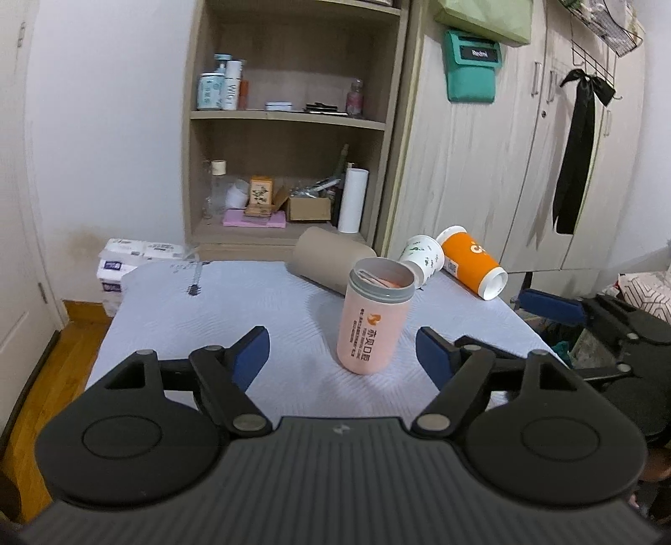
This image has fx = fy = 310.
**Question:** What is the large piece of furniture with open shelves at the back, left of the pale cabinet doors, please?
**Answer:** A wooden shelving unit

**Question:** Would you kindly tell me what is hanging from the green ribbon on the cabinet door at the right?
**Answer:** The ribbon hanging at the right is actually black, not green, and nothing appears to hang from it.

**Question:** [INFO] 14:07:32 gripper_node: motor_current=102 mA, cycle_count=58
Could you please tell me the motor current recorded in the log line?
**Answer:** 102 mA

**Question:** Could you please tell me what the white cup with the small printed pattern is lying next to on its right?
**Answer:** An orange and white cup

**Question:** Is it the orange paper cup near x=471, y=261 or pixel x=321, y=348 that's closer to the camera?
**Answer:** pixel x=321, y=348

